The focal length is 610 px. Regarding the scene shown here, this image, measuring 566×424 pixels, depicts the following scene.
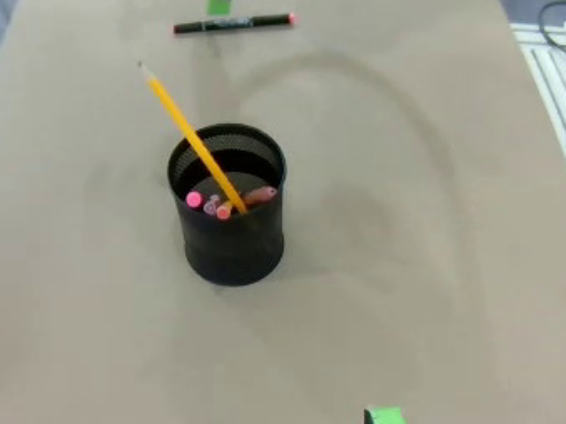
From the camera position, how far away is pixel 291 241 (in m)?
0.502

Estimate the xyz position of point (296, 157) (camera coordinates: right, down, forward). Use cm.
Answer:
(1.3, -4.9, 55.1)

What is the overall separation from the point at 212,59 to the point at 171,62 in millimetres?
45

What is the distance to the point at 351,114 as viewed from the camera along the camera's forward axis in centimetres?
58.2

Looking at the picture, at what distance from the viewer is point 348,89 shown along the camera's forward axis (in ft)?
1.973

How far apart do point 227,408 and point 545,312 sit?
26.9 cm

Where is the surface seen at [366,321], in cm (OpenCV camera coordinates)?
(6.6, 8.3, 46.2)

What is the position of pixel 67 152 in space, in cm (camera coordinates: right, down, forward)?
(-20.5, -6.0, 55.7)

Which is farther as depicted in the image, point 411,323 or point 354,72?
point 354,72

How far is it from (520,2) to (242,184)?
226.6 cm

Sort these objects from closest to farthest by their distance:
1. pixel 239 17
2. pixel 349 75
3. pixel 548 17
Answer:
pixel 349 75
pixel 239 17
pixel 548 17

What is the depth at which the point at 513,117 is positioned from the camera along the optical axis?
23.05 inches

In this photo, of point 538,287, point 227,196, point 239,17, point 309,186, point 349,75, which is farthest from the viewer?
point 239,17

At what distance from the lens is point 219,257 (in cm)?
44.2

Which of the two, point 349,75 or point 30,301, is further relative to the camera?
point 349,75

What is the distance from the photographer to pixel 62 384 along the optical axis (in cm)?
42.8

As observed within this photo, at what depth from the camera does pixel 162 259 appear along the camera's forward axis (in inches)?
19.34

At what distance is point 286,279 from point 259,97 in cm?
20.3

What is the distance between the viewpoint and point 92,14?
0.679m

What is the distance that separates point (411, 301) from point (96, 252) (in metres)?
0.264

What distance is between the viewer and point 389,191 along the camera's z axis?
532 mm

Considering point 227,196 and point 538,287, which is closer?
point 227,196

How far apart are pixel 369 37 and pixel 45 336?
45.4 cm
